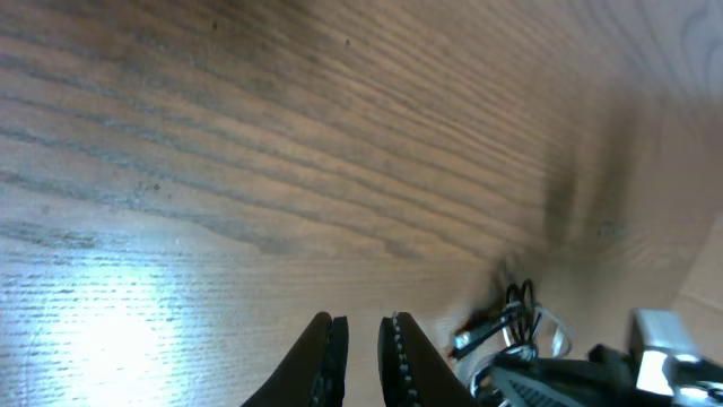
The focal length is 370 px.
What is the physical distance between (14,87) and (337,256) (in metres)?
0.15

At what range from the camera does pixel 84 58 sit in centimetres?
12.1

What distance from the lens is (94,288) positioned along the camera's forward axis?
0.15m

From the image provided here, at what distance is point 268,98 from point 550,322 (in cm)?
41.7

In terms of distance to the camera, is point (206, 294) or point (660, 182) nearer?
point (206, 294)

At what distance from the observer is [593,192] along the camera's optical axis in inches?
14.67

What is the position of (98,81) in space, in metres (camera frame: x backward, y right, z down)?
(-0.125, -0.091, -0.042)

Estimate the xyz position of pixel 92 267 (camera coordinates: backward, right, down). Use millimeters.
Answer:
(-143, -107, 25)

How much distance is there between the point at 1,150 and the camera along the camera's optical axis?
118 mm

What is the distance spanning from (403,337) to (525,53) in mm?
231

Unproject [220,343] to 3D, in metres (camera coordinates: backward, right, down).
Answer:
(-0.188, -0.074, 0.071)

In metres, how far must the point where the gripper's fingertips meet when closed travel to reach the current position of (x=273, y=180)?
0.10

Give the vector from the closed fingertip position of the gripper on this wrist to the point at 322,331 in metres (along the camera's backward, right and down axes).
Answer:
(0.015, -0.008, -0.006)

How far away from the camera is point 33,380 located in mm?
146

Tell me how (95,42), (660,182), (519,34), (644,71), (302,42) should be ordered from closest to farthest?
(95,42)
(302,42)
(519,34)
(644,71)
(660,182)

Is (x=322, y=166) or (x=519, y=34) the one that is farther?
(x=519, y=34)

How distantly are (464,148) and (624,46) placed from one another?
0.20m

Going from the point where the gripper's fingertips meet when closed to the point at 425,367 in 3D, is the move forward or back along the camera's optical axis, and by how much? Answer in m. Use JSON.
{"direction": "back", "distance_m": 0.030}

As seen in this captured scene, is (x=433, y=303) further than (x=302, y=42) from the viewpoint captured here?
Yes

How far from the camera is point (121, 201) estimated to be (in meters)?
0.14

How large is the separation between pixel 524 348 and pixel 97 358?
31.3cm

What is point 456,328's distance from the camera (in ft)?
1.03

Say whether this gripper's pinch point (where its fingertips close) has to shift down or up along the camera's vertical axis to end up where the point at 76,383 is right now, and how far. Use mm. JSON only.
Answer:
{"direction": "down", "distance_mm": 43}

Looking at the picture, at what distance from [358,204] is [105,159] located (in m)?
0.12

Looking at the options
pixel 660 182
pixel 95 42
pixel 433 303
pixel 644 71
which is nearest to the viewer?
pixel 95 42

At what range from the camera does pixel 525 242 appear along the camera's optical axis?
12.93 inches

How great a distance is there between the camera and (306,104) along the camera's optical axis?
0.558 feet
